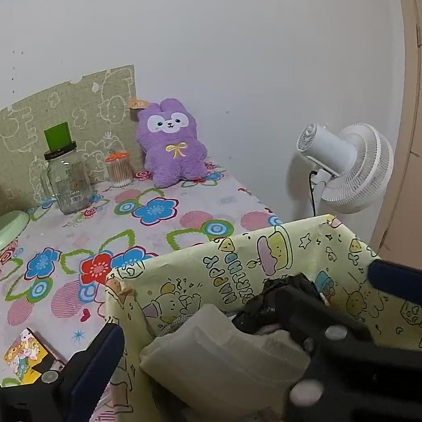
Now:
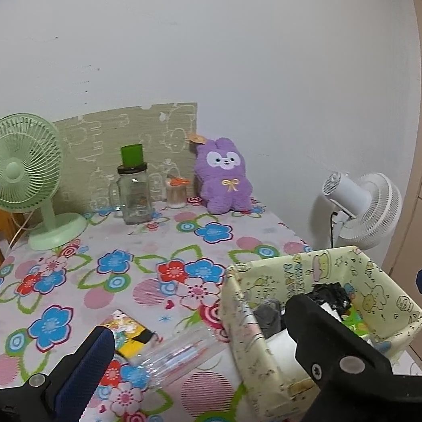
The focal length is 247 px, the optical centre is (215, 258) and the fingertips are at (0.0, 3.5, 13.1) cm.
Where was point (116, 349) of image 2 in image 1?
[19, 380]
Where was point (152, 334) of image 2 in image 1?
[53, 360]
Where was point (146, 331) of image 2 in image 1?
[48, 357]
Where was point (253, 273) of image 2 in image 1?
[152, 278]
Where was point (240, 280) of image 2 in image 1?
[130, 291]
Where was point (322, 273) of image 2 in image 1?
[277, 262]
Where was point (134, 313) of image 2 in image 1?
[49, 329]
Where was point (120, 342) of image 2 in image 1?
[21, 372]
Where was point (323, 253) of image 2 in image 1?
[275, 231]
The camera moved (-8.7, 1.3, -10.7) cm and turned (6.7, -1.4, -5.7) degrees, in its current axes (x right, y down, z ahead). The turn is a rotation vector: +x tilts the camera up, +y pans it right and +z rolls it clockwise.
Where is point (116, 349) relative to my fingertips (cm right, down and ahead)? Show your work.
In image 1: (19, 380)
Lens distortion: too large to triangulate
Estimated depth ≈ 26.6 cm
Right of the camera ≈ -11.9 cm
Down from the camera ≈ 10.9 cm
From the fingertips = (right, down, depth) − fingertips = (-11.9, 10.9, 26.6) − (0.0, 3.5, 13.1) = (-11.9, 7.4, 13.5) cm
If I closed now, would that point be between the fingertips? no
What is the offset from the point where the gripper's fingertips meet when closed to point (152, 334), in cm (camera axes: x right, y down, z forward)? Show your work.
In image 1: (53, 360)
Lens distortion: too large to triangulate
Estimated depth ≈ 28.7 cm
Right of the camera ≈ -7.8 cm
Down from the camera ≈ 9.3 cm
From the fingertips = (right, down, depth) − fingertips = (-7.8, 9.3, 28.7) − (0.0, 3.5, 13.1) = (-7.8, 5.8, 15.6) cm
If I closed now, would that point be between the fingertips? no
